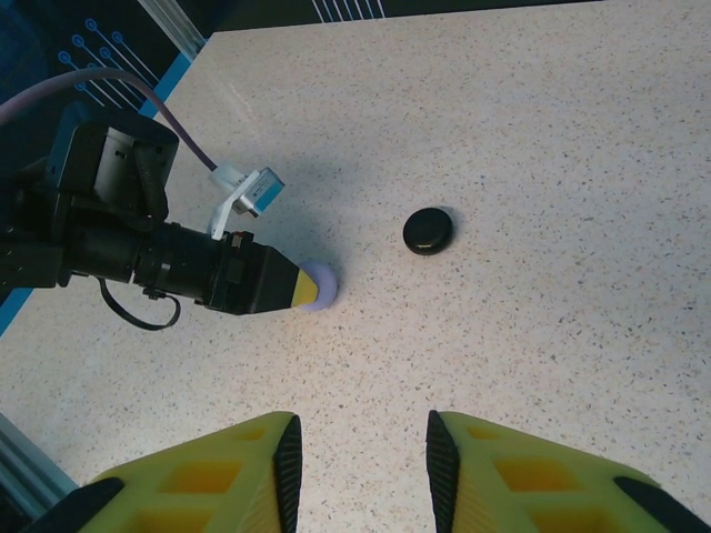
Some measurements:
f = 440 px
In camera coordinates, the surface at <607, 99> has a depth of 42.2cm.
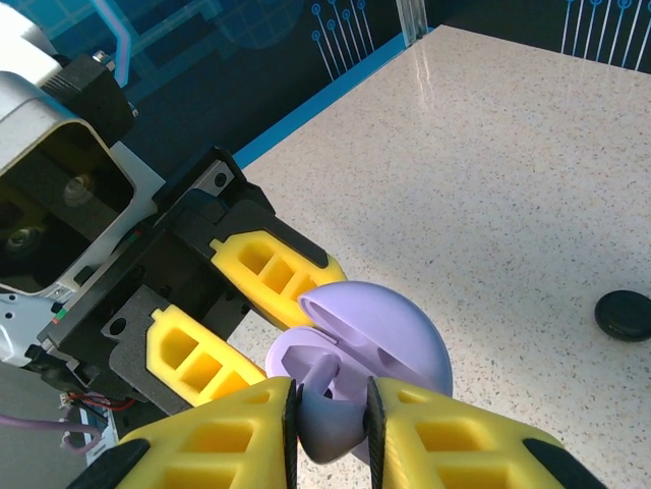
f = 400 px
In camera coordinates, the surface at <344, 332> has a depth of 10.9cm.
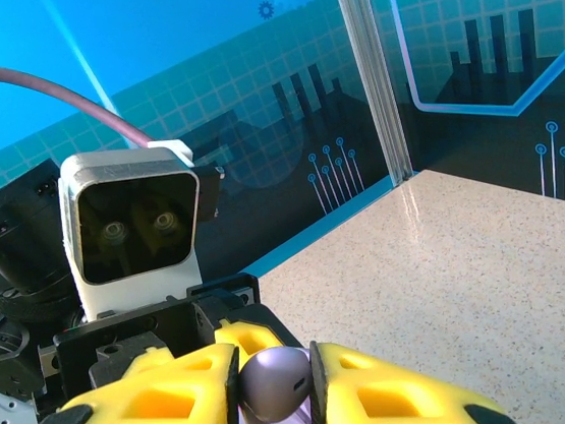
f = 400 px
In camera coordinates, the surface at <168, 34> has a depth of 67.0cm.
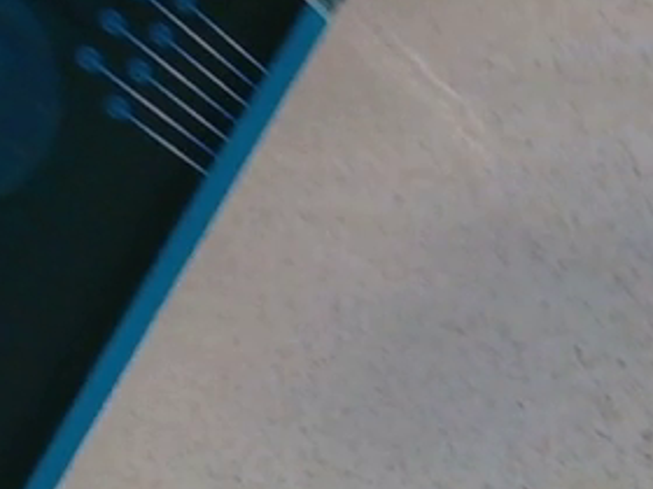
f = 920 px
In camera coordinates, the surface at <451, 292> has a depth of 49.1cm.
